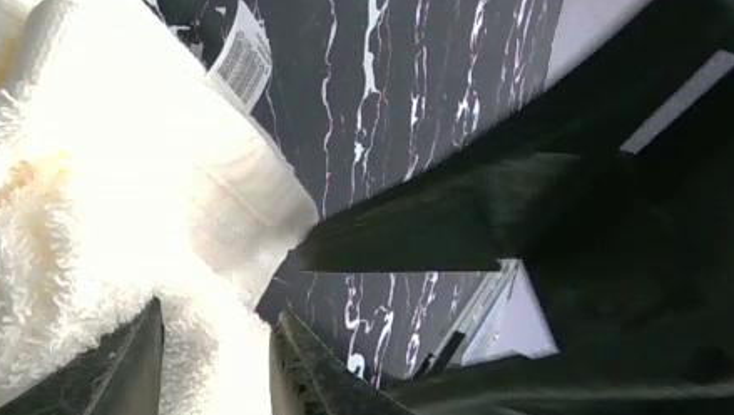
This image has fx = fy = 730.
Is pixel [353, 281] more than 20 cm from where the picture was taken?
yes

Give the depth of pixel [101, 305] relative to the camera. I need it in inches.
5 in

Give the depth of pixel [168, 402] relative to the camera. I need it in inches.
6 in

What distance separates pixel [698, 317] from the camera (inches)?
7 in

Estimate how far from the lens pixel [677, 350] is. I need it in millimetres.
165 mm

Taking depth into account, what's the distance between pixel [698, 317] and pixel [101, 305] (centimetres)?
12 cm

